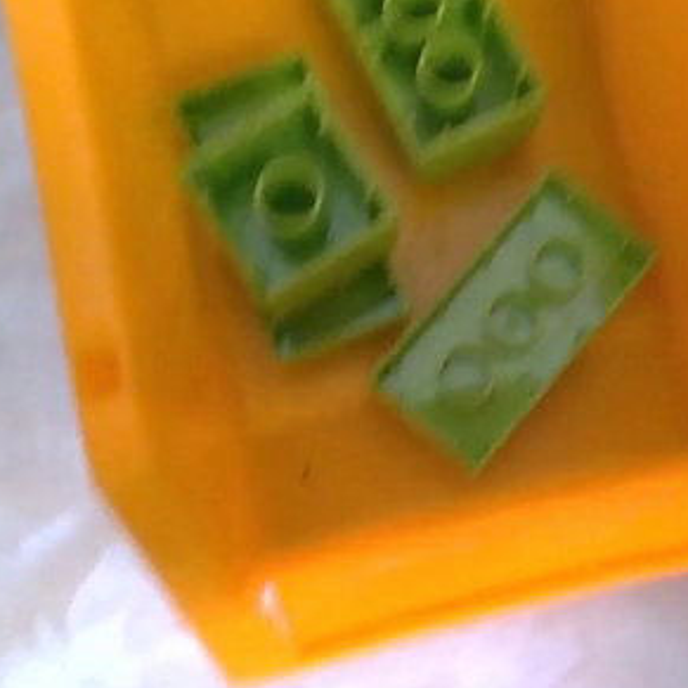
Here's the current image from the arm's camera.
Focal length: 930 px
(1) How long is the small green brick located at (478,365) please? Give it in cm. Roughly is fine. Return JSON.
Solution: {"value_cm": 6}
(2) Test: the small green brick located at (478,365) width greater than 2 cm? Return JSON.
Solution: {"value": true}
